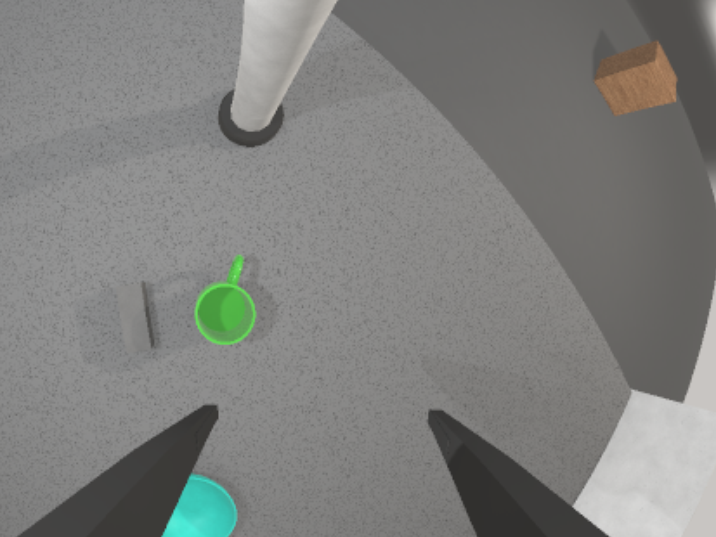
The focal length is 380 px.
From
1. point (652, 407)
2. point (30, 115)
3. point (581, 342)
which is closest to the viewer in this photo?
point (30, 115)

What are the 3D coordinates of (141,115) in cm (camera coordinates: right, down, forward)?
(-28.6, -21.5, 42.3)

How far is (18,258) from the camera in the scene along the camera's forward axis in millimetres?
353

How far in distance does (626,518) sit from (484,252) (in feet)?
2.911

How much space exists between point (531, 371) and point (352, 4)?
1.470 m

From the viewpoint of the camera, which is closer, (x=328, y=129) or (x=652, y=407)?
(x=328, y=129)

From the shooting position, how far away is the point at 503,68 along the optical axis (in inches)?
63.88

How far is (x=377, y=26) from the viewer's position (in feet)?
4.380

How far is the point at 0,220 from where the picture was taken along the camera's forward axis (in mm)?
340

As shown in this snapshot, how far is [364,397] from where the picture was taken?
1.828ft

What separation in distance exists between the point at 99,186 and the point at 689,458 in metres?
1.433

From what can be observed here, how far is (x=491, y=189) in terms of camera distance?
0.661 meters

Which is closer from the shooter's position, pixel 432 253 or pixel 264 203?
pixel 264 203

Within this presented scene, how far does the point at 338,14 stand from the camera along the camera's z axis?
1.268 metres

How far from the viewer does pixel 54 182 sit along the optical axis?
37.4 cm

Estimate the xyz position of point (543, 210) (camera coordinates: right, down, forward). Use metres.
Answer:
(0.919, -0.302, 1.707)

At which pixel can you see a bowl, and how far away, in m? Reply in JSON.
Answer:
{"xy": [201, 515], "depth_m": 0.443}

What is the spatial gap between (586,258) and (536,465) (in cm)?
152.0

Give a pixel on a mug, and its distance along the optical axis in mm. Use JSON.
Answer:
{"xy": [226, 309], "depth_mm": 470}
